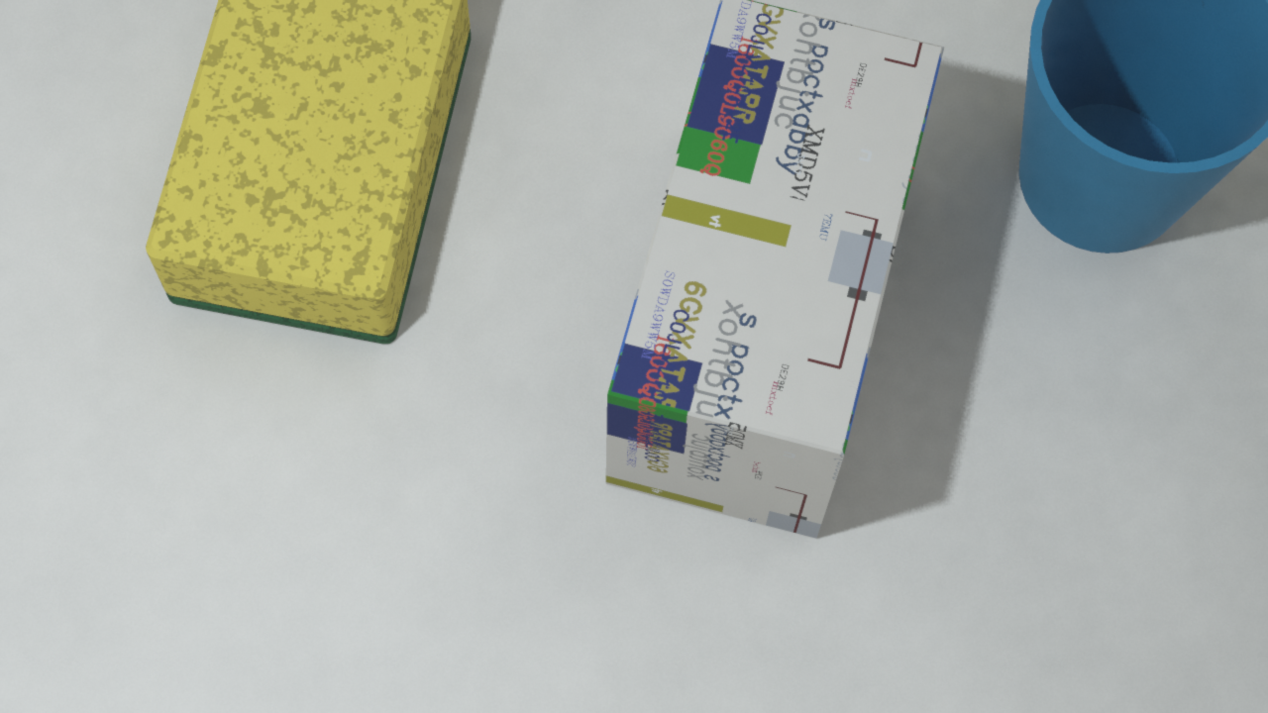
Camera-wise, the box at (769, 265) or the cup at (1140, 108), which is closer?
the box
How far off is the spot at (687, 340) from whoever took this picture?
0.586 m
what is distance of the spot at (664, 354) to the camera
0.584 m
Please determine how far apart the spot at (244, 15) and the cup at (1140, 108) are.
0.268 m
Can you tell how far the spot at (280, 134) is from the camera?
0.648 m
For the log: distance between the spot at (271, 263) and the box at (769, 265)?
0.141 m
